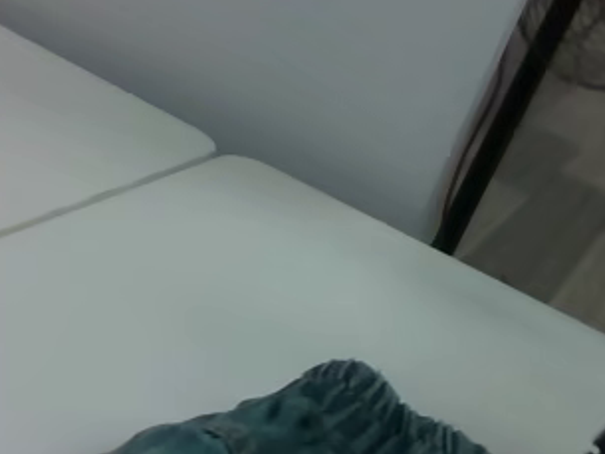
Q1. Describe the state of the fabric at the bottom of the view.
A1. It is rumpled and bunched up rather than lying flat.

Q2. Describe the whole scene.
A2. Two white tabletops with rounded corners meet at a narrow seam, with a plain pale panel behind them. A dark teal piece of fabric with a gathered section lies at the bottom of the view. At the upper right, a black pole stands beside a cable, with a greyish floor beyond.

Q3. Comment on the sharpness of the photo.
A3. Soft and slightly blurry.

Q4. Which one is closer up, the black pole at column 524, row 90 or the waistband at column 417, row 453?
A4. The waistband.

